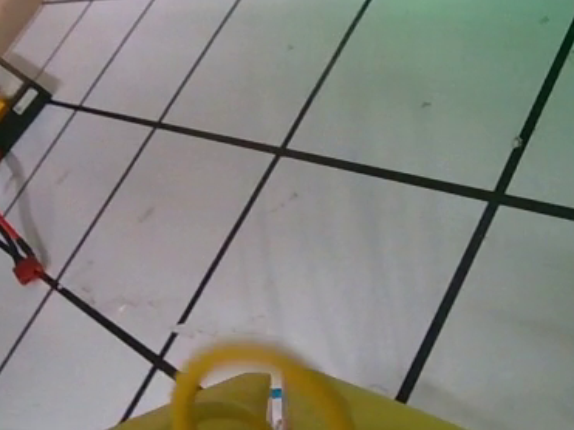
Looking through the camera, the spot at (x=534, y=220) is about 18.4 centimeters away.
From the viewpoint of this photo, the spot at (x=184, y=319) is 24.6 centimeters away.
Looking through the camera, the dark red-tipped lead at pixel (x=8, y=243) is about 34.0 centimeters away.
The z-distance from the camera to the spot at (x=127, y=265) is 28.5 centimeters.
The camera is separated from the spot at (x=369, y=187) by 22.6 centimeters.
The camera sees the spot at (x=559, y=67) at a depth of 20.4 centimeters.
In this image, the spot at (x=348, y=82) is behind the spot at (x=491, y=316) by roughly 8.3 centimeters.
